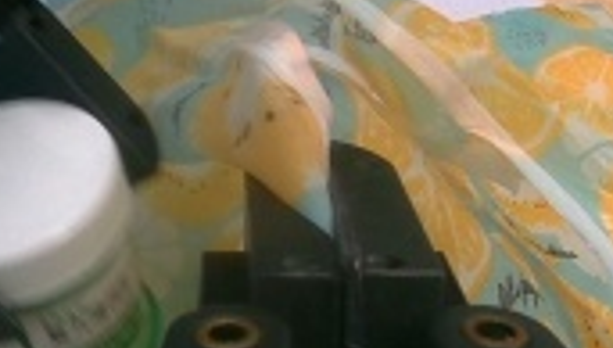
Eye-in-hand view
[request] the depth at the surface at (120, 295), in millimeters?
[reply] 144 mm
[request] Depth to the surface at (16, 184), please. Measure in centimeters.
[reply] 13.1 cm
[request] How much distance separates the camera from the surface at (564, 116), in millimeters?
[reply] 321 mm
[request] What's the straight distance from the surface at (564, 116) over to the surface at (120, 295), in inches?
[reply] 9.0 in
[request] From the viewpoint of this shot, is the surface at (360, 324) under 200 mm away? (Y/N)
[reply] Y
